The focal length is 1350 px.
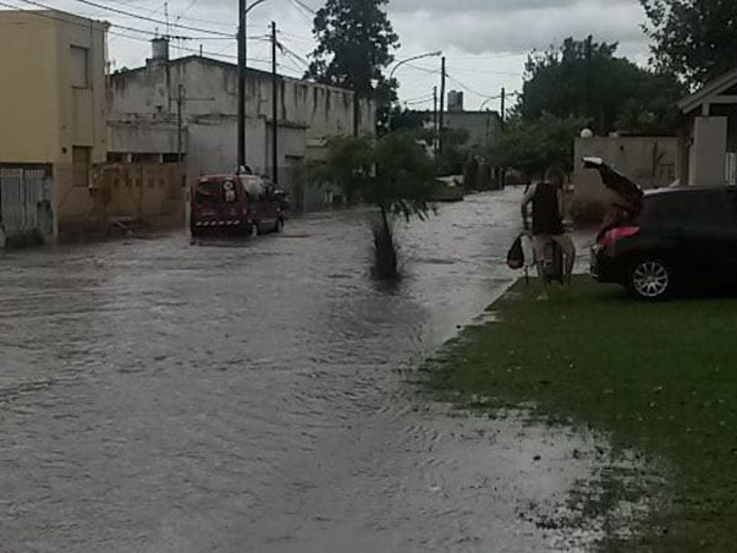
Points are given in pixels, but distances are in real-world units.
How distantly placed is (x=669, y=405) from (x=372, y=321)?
710 centimetres

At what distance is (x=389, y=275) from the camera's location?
2304 cm

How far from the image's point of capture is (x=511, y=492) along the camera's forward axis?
7.84 meters

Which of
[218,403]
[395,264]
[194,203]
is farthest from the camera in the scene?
[194,203]

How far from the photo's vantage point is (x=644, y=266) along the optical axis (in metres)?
17.3

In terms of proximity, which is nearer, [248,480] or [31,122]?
[248,480]

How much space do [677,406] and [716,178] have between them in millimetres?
14268

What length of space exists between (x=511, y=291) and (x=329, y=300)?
2730 mm

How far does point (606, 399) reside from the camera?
10.4 m

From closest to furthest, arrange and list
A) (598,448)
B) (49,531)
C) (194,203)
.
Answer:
(49,531)
(598,448)
(194,203)

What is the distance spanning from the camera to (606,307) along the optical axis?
54.9 ft

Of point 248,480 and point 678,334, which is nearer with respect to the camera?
point 248,480

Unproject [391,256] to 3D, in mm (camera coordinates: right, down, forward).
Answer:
(400, -348, 23200)

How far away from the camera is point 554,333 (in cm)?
1434

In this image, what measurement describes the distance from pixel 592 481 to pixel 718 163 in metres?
16.3

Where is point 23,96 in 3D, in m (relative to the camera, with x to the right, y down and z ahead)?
(-10.90, -5.70, 42.70)

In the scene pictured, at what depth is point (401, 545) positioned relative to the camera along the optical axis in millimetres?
6827

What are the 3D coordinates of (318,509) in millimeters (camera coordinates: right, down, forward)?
(-280, 1301, 7528)

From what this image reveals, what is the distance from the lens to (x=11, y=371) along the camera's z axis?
41.6 feet

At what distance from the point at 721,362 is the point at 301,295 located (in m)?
9.18

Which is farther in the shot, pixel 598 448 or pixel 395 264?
pixel 395 264

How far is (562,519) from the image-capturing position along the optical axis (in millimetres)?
7190

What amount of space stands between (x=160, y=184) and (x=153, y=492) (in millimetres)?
41472
